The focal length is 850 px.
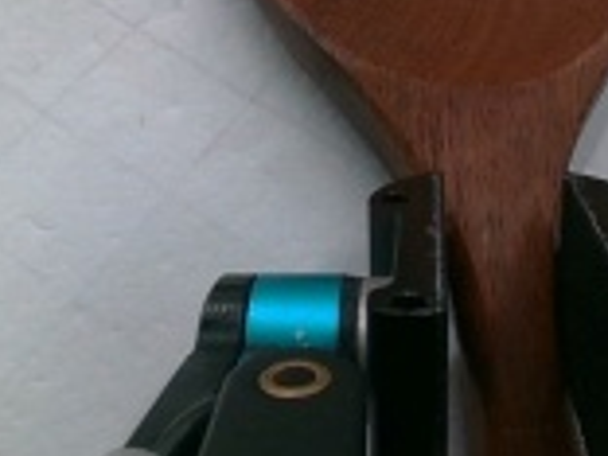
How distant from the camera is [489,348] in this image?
0.292ft

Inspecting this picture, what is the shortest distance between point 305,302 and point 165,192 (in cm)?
5.4

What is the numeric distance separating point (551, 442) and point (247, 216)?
0.186ft

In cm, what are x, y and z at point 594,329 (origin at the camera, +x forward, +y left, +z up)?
(7.9, -2.8, -1.0)

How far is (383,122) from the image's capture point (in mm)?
102

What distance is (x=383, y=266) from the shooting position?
87mm

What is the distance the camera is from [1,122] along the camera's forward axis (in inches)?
5.23

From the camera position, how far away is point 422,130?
10.0 cm

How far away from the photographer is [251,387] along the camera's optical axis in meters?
0.07

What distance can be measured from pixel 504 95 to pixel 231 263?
0.146 feet

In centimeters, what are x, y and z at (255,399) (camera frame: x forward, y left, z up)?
(6.7, 0.3, -1.3)

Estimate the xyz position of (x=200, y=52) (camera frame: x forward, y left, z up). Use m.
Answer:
(0.136, 0.016, 0.028)

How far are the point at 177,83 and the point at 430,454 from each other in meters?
0.08

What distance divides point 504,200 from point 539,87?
0.058 feet

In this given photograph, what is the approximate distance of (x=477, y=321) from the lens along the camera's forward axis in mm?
91

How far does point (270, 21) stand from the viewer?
12.2 cm

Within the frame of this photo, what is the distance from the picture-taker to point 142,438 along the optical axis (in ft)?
0.23

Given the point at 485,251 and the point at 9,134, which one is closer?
the point at 485,251

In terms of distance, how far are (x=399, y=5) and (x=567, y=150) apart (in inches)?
1.33
